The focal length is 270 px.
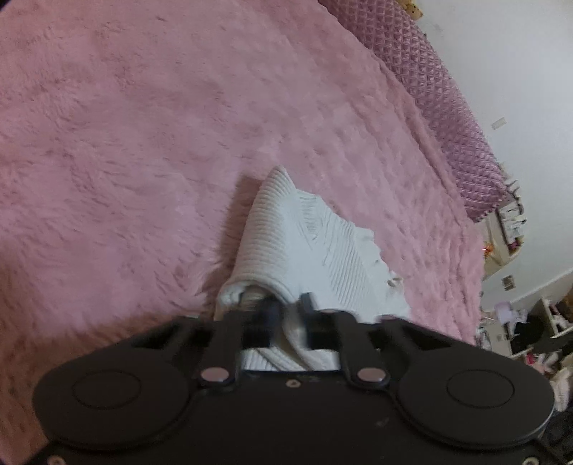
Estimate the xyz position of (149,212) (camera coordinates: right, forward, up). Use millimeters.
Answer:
(-77, 125, 12)

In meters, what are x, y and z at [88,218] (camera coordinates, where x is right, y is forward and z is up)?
(-0.095, 0.096, 0.008)

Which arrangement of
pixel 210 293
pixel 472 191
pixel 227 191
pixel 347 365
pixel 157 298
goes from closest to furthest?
pixel 347 365 < pixel 157 298 < pixel 210 293 < pixel 227 191 < pixel 472 191

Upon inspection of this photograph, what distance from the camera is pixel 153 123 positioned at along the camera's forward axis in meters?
0.15

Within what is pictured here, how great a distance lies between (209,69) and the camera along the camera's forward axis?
228mm

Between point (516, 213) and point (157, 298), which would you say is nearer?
point (157, 298)

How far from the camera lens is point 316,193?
11.45 inches

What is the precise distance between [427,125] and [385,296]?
1125 mm

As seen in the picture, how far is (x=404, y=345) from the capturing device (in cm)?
7.2

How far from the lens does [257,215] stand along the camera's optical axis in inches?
6.97

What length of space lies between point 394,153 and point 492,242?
1.06m

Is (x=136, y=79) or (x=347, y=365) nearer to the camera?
(x=347, y=365)

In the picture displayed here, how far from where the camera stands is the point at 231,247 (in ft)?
0.53

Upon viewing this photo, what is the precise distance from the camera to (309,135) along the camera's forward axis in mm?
356

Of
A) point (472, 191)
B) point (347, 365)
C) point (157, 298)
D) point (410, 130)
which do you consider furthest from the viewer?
point (472, 191)

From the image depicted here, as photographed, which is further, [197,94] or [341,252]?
[341,252]

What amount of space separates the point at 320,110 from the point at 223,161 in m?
0.34

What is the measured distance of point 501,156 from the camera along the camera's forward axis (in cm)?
132.1

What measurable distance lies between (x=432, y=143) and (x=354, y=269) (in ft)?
3.64

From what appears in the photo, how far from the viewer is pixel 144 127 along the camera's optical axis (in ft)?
0.46

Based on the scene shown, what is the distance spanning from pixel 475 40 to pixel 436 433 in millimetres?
1888

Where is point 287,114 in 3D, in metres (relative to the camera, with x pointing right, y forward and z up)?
(-0.011, 0.326, 0.158)

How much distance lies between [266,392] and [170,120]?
0.586 feet
